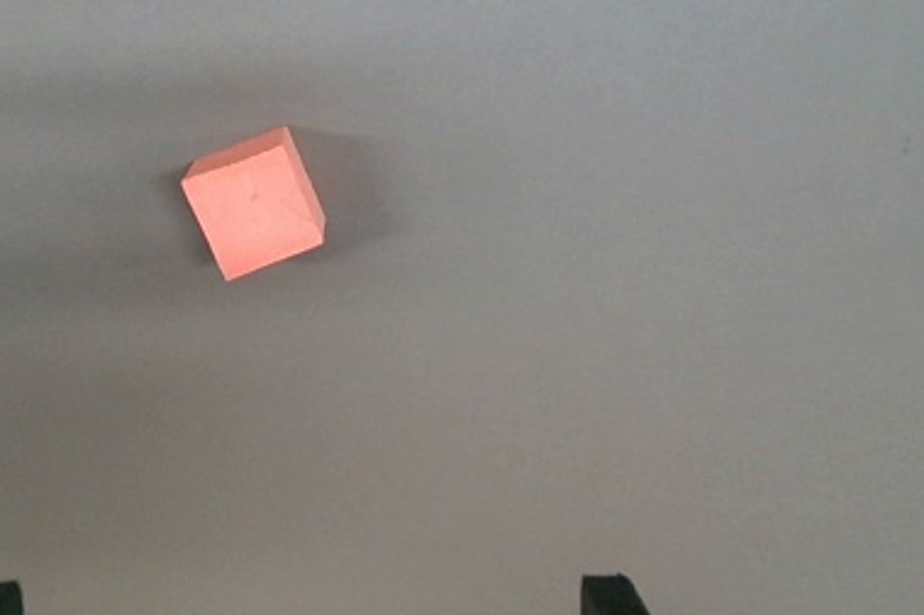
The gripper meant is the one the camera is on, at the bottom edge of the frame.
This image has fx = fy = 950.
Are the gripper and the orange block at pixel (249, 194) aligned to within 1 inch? no
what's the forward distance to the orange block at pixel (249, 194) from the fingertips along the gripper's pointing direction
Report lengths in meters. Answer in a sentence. Projected onto the approach axis, the distance from the fingertips to the orange block at pixel (249, 194) comes to 0.361 meters.
